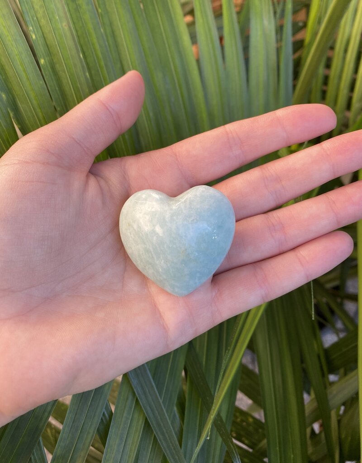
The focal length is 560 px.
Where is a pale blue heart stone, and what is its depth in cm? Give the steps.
Location: (178, 236)
Opposite edges: (122, 238), (233, 232)
Size in pixels = sqrt((233 - 122)^2 + (238 - 232)^2) = 111 px
Physical size ≈ 4.3 cm
Depth = focal length * physical size / size in pixels = 560 * 4.3 / 111 = 21.7 cm
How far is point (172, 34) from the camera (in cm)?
24.8
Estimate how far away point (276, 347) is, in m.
0.248
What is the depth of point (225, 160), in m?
0.247
